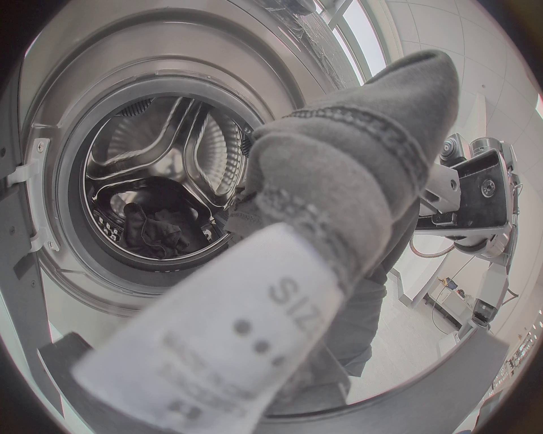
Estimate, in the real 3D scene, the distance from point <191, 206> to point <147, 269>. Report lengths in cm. 28.8 cm
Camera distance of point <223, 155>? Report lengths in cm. 47.4 cm
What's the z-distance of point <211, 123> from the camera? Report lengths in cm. 38.0 cm
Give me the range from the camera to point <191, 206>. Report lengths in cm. 46.3 cm
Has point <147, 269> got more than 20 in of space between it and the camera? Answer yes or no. no
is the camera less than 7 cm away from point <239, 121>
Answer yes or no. no
